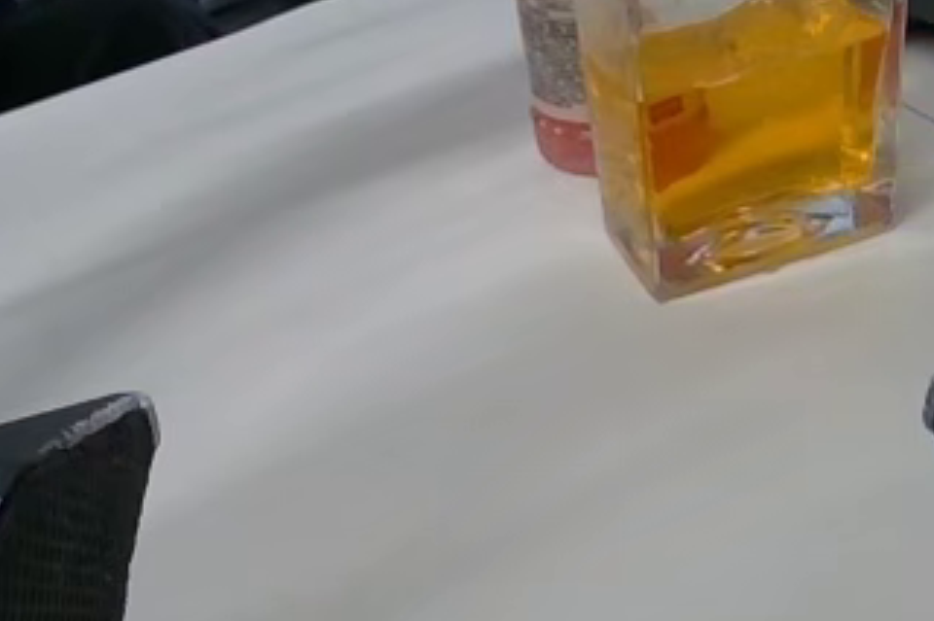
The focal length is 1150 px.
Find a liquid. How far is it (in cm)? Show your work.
Position in the image: (742, 120)
Opposite edges: (602, 179), (892, 89)
Span in pixels = sqrt((892 - 602)^2 + (179 - 89)^2) = 304 px
Actual span: about 9.5 cm
Distance from the camera = focal length * actual span / span in pixels = 1150 * 9.5 / 304 = 35.9 cm
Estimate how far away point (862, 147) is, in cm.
37.0
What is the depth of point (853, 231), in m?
0.389
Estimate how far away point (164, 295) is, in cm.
43.8
